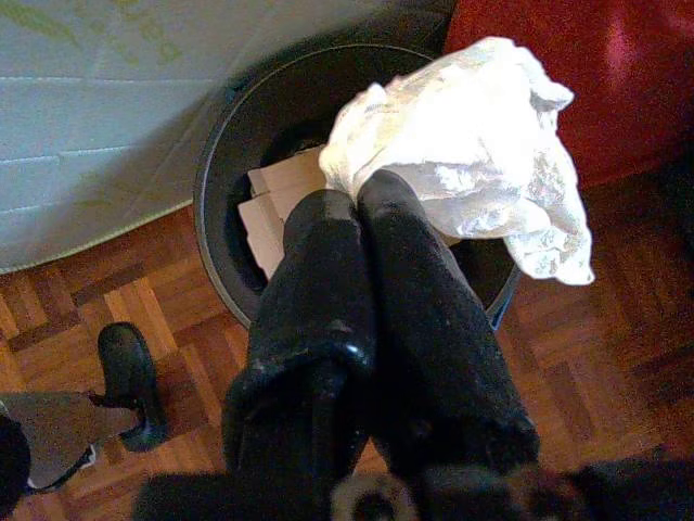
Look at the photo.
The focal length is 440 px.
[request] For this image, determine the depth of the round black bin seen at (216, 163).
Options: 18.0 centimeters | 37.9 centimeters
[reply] 37.9 centimeters
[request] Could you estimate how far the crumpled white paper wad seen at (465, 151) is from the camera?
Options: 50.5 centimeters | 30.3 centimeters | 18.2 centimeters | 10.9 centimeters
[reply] 10.9 centimeters
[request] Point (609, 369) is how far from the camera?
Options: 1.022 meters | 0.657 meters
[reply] 0.657 meters
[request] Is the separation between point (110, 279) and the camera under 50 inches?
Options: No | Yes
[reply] Yes
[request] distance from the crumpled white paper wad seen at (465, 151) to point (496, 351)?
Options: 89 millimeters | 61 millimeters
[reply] 61 millimeters
